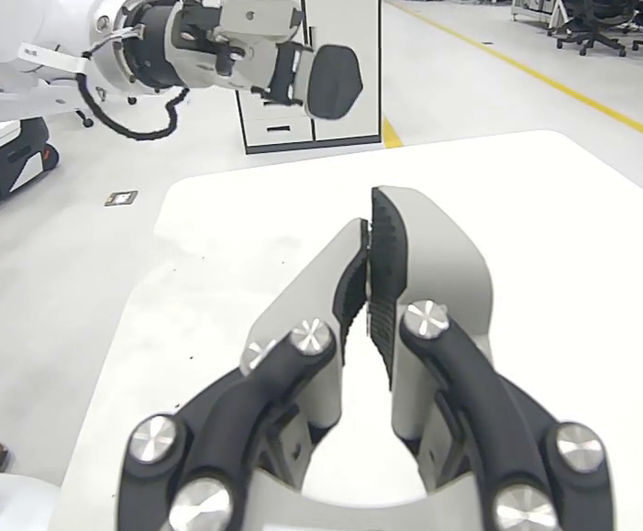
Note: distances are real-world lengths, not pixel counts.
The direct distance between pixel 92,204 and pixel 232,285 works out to six feet.
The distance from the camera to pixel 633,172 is six feet.
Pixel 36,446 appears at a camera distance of four feet.
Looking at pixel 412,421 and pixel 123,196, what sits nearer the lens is pixel 412,421.
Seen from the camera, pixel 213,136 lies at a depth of nine feet.
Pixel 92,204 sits seven feet from the camera.
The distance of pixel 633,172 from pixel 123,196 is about eight feet.
